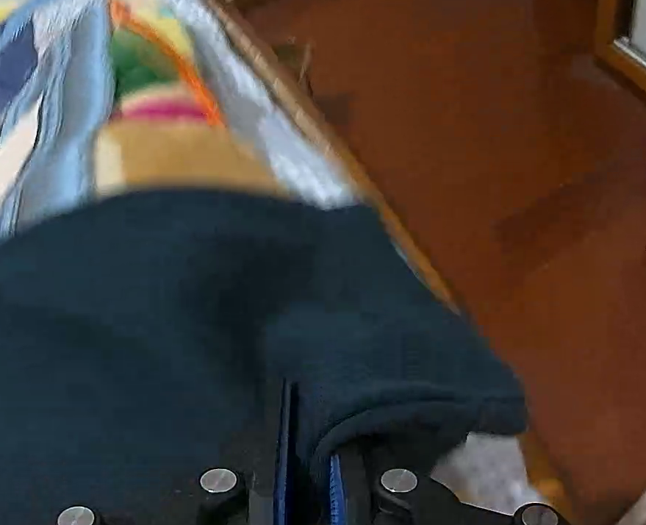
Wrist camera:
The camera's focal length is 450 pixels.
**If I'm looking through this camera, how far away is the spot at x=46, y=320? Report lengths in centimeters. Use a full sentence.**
The range from the camera to the spot at x=46, y=320 is 15.2 centimeters.

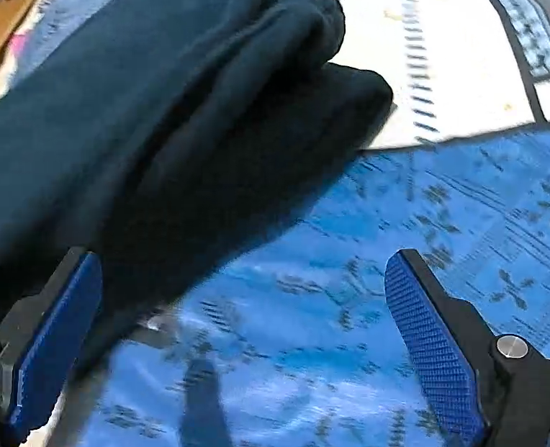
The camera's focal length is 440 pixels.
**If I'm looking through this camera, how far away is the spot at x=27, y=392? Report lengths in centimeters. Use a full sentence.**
The range from the camera to the spot at x=27, y=392 is 6.7 centimeters.

